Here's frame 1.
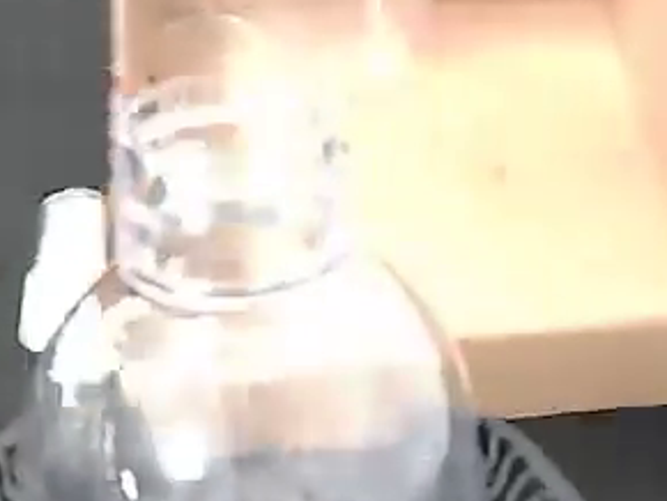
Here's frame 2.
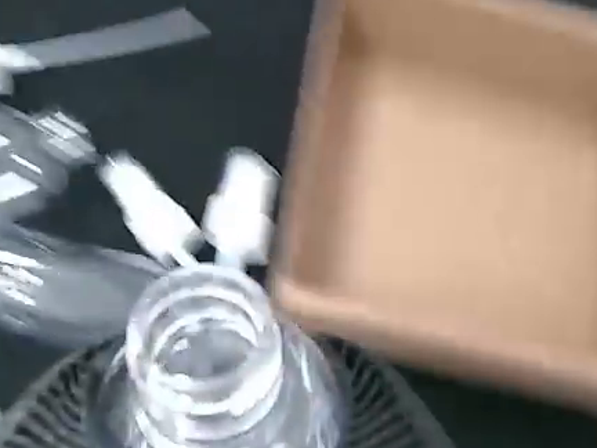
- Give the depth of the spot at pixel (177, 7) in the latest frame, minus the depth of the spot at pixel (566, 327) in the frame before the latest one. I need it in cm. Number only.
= 8.0
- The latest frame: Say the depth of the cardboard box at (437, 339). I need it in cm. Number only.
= 22.4
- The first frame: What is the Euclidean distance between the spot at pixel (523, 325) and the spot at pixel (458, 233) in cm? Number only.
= 6.7
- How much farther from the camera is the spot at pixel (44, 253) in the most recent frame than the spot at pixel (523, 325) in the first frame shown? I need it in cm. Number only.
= 3.6
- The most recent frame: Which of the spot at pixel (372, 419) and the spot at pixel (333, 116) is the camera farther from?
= spot at pixel (333, 116)
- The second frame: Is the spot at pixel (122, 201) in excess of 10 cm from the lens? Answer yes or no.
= Yes.
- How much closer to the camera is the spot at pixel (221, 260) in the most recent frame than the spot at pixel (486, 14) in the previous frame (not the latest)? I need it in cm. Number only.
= 5.4
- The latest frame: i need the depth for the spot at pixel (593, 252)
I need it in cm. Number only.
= 30.1
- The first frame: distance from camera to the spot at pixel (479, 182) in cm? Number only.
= 29.6
